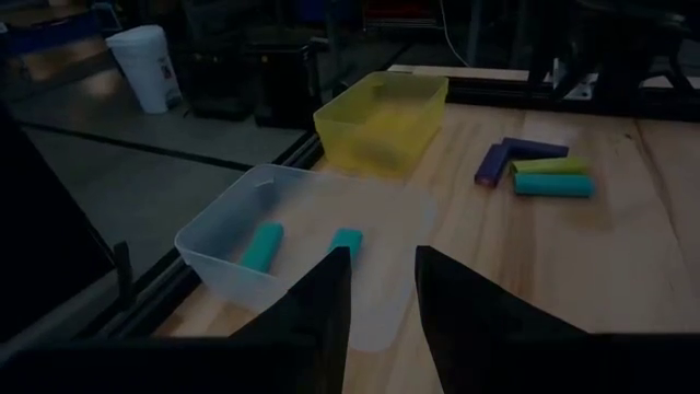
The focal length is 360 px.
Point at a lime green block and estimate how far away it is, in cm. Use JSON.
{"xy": [562, 164], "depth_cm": 39.6}
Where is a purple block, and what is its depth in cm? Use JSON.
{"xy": [526, 149], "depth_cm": 43.5}
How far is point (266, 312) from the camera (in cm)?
6.6
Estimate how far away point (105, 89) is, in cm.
369.8
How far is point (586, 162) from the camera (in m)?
0.426
